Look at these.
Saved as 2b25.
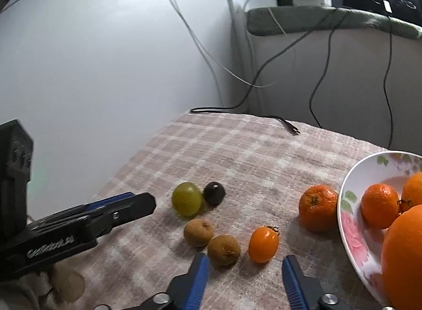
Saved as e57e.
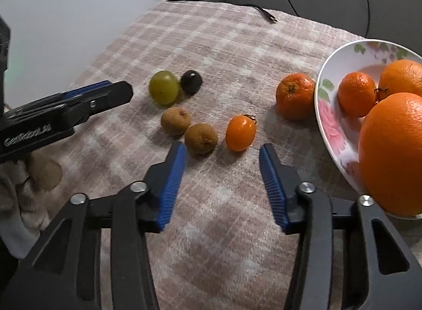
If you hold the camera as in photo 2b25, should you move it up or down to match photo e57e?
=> down
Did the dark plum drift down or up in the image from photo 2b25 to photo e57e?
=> up
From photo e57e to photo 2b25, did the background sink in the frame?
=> yes
